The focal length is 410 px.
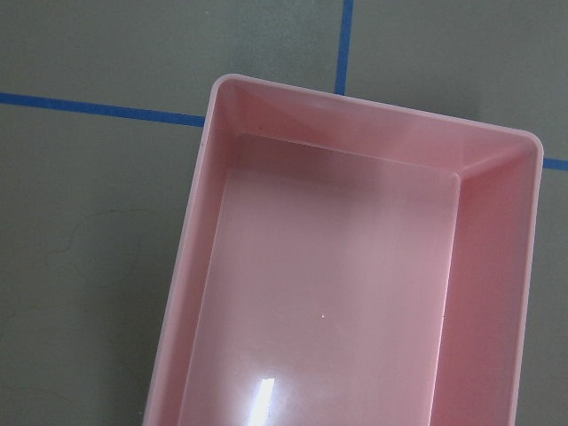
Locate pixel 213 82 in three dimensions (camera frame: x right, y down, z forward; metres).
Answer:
(-0.069, -0.124, 0.393)

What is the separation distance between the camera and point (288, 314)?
1.227ft

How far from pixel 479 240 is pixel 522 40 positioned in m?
0.223

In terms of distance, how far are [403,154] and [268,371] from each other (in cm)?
23.2

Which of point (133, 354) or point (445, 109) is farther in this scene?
point (445, 109)

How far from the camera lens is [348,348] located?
0.374 m

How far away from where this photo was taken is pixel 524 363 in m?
0.386

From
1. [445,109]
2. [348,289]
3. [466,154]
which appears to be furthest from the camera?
[445,109]

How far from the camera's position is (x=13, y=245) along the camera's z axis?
36.7 cm

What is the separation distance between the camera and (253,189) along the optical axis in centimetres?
38.3

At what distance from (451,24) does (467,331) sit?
0.300 meters

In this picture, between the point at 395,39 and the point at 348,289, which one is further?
the point at 395,39

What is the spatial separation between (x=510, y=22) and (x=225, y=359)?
43.6cm

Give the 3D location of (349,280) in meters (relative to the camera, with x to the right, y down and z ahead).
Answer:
(0.060, 0.064, 0.381)

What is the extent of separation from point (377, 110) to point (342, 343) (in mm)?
209

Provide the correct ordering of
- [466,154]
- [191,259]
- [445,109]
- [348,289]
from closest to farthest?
[191,259] → [466,154] → [348,289] → [445,109]

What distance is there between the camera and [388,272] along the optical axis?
384mm

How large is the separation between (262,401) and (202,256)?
0.141 m

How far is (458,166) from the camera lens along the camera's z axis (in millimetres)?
383

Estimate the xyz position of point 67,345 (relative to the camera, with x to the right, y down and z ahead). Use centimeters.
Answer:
(-19.2, 11.8, 36.1)

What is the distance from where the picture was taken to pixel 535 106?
16.22 inches

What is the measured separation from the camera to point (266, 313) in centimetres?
37.3

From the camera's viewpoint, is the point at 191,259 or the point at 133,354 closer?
the point at 191,259
